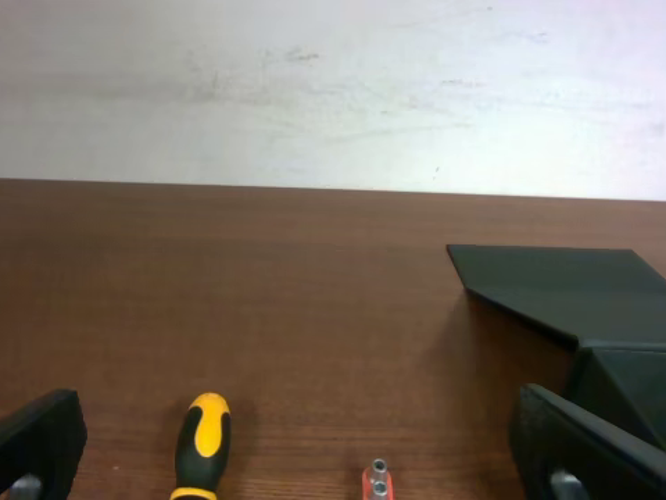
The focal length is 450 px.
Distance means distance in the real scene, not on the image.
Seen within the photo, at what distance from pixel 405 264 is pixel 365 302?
8.0 centimetres

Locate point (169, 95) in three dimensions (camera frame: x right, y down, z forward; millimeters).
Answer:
(-208, -197, 560)

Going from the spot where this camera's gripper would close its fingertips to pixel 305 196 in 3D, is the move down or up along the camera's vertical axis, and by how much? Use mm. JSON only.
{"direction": "up", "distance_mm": 105}

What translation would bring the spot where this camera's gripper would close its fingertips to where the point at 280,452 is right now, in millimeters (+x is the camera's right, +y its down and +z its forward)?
(-24, 90, 180)

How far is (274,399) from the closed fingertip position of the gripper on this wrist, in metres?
0.23

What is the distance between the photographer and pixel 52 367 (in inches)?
12.56

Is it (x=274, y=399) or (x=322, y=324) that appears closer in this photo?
(x=274, y=399)

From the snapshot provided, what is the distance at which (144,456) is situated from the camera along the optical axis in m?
0.26

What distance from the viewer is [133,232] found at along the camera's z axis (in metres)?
0.50

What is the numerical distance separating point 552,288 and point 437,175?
23.4cm

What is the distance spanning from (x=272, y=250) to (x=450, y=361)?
217 millimetres

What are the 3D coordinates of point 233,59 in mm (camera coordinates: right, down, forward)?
(-122, -233, 542)

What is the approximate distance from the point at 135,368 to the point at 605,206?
0.61 meters

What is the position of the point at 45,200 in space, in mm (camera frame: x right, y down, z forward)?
(-373, -64, 555)

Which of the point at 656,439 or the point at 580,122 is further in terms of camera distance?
the point at 580,122

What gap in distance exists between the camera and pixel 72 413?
8.8 cm

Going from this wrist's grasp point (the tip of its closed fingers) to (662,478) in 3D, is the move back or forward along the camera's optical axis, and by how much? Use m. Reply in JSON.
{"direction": "back", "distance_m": 0.034}

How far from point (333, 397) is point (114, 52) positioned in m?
0.49

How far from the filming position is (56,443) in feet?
0.27

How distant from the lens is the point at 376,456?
0.912ft

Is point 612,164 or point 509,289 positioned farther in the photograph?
point 612,164

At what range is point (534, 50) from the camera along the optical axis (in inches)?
21.56

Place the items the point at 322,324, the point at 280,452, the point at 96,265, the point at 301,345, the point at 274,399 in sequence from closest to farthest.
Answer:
the point at 280,452 < the point at 274,399 < the point at 301,345 < the point at 322,324 < the point at 96,265

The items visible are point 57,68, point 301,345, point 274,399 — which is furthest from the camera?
point 57,68

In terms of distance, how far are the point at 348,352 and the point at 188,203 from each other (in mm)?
322

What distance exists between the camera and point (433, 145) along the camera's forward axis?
23.64 inches

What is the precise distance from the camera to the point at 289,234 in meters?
0.51
